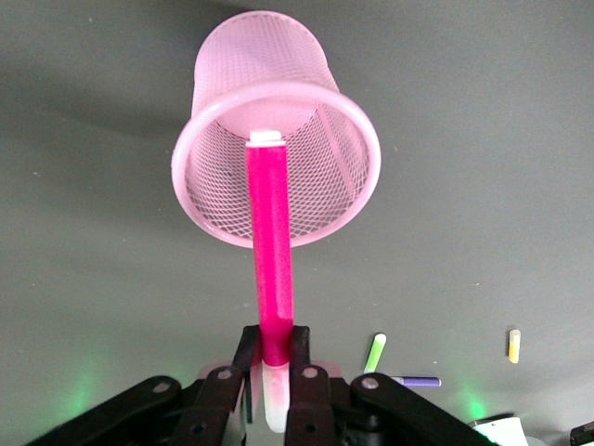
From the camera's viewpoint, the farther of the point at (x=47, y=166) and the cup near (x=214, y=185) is the point at (x=47, y=166).
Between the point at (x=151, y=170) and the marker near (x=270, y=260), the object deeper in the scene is the point at (x=151, y=170).
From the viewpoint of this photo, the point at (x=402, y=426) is 9.3 cm away.
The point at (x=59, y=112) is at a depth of 21.0 cm.
